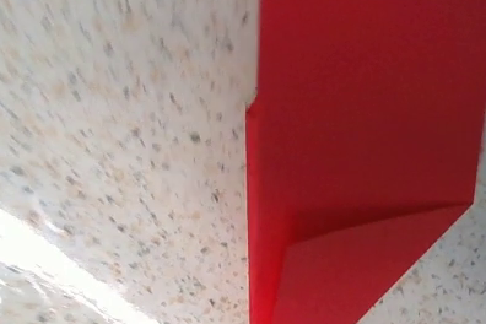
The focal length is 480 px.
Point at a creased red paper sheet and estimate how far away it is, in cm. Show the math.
Position in the image: (381, 14)
Opposite edges: (247, 162), (474, 183)
Span in pixels = √((474 - 247)² + (183 - 162)²) = 228 px
Real span ≈ 9.2 cm
Depth = focal length · real span / span in pixels = 480 · 9.2 / 228 = 19.4 cm
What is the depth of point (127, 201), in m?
0.19
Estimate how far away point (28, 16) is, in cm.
17.9
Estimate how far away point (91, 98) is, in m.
0.18
